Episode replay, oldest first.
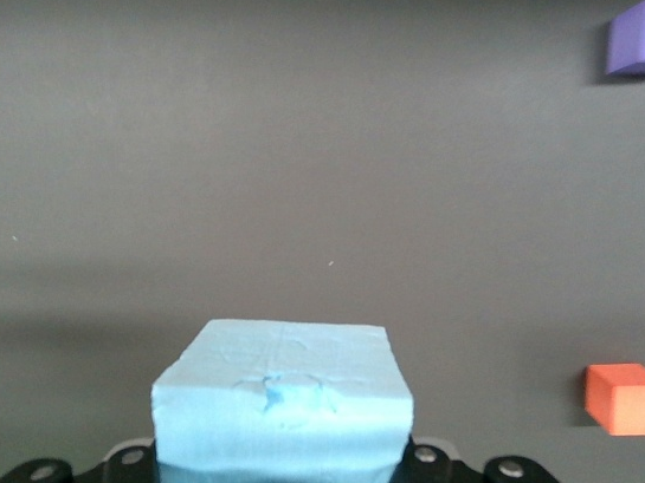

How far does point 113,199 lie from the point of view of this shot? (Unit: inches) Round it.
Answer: 23 inches.
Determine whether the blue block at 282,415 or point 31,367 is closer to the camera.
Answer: The blue block at 282,415.
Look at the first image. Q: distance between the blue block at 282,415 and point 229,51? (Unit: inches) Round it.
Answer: 21 inches.
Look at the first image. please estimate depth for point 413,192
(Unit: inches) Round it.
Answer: 22 inches.
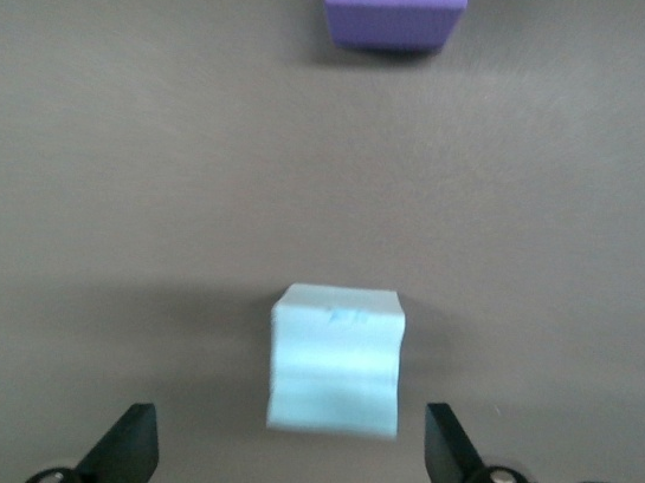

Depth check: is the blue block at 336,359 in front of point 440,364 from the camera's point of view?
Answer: Yes.
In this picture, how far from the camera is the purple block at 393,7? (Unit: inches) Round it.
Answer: 8 inches.
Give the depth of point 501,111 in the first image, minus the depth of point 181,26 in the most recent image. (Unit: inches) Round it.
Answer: 11 inches.
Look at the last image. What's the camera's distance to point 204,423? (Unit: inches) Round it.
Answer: 11 inches.
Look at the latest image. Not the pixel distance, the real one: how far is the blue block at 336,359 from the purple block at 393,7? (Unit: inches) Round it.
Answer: 6 inches.
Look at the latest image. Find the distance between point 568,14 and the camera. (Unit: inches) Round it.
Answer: 10 inches.
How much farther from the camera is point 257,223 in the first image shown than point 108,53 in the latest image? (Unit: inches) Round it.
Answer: 12 inches.
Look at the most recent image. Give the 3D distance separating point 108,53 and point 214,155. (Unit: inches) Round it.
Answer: 3 inches.
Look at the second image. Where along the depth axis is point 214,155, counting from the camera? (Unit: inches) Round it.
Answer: 10 inches.
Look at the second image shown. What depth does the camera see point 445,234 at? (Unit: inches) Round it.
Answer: 10 inches.
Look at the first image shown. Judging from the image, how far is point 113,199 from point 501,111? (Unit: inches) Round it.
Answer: 19 inches.
